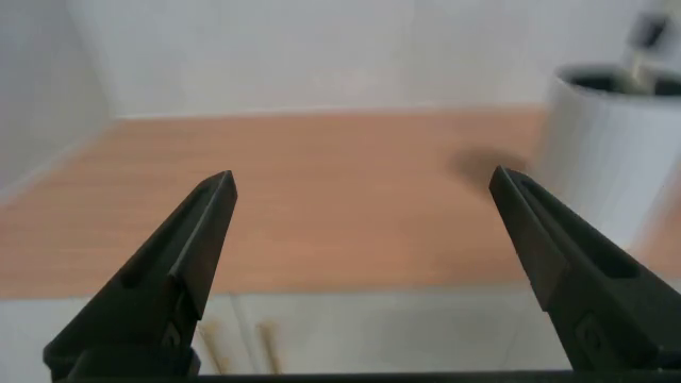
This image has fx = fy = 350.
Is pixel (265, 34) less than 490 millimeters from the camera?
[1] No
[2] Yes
1
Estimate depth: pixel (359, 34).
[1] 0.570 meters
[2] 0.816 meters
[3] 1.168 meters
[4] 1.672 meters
2
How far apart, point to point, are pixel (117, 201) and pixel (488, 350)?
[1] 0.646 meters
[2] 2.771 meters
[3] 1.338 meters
1
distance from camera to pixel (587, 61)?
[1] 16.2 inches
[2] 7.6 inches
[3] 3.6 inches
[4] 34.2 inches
4
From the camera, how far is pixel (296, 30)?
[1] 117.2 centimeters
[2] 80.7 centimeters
2
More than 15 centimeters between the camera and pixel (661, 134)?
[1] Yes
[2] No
1
